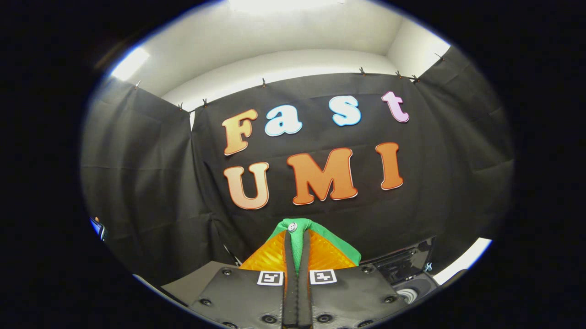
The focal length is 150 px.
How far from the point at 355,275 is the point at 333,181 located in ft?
2.701

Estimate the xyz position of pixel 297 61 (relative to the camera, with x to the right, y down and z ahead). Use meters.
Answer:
(0.007, -1.536, 1.358)

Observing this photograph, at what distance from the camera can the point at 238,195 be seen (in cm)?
97.5

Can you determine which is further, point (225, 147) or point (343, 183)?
point (225, 147)

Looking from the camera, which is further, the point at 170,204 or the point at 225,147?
the point at 225,147

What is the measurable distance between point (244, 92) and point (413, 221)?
1736 mm

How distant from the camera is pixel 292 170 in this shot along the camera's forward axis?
2.982ft

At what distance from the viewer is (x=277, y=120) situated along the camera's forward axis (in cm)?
96.9

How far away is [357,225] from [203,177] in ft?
3.816

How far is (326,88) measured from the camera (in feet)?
3.090

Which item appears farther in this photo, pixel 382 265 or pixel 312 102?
pixel 312 102

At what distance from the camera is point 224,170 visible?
100.3 centimetres

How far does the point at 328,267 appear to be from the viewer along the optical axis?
0.248ft

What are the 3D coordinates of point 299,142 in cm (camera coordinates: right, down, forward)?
(1.8, -20.4, 92.4)

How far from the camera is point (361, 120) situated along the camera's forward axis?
2.863ft

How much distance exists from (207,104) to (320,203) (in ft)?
4.524

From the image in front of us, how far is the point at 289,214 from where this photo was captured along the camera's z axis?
2.944 ft

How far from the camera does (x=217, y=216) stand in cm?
98.9

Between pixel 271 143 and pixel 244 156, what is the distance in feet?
0.718

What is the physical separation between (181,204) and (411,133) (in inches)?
67.87

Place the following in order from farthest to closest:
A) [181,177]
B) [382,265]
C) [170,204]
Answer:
[181,177] → [170,204] → [382,265]

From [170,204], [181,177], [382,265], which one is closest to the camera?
[382,265]

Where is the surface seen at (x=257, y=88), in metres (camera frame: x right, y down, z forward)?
(-0.321, -0.778, 1.038)
